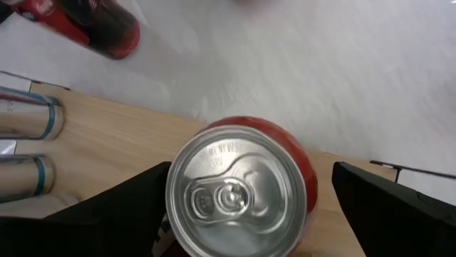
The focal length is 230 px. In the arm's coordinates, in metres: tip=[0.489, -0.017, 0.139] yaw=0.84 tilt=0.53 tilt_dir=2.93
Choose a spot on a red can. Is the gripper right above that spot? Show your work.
Red can: at (239, 189)
Spot straight below the gripper: (251, 171)
Offset right in the image: about 0.002 m
Offset up in the image: about -0.004 m
Image right, in the arm's axes = (cos(yaw), sin(yaw)) = (cos(0.84), sin(0.84)) = (0.667, 0.745)
Image up, in the arm's axes = (-sin(yaw), cos(yaw)) = (-0.745, 0.667)
Move = offset right * image right + offset up * image up = 0.002 * (0.667, 0.745) + (-0.004) * (-0.745, 0.667) = (0.004, -0.001) m
New position = tip + move = (0.489, -0.017) + (0.004, -0.001) = (0.493, -0.018) m
Length of the move = sqrt(0.004^2 + (-0.001)^2) = 0.004 m
Lined up (within 0.02 m)? 0.004 < 0.02, so yes
